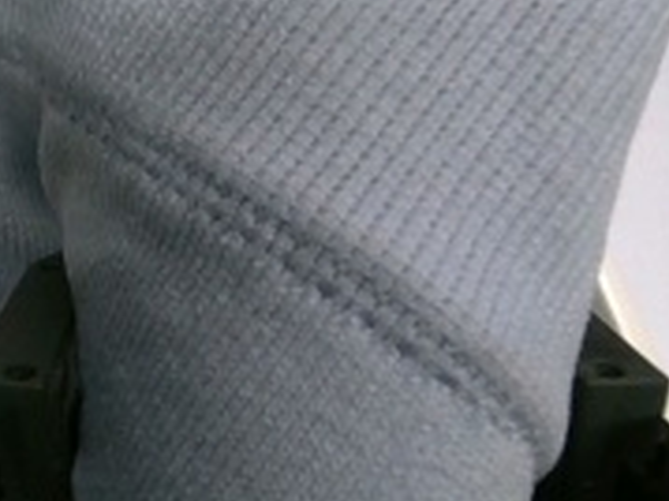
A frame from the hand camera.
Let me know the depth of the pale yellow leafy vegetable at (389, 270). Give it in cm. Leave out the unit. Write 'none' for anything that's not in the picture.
none
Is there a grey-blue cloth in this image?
yes
